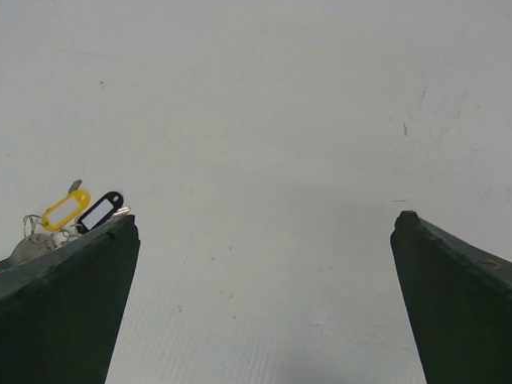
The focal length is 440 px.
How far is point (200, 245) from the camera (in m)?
0.369
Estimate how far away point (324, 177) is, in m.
0.376
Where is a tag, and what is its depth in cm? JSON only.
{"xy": [61, 213], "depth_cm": 40.6}
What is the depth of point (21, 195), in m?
0.424
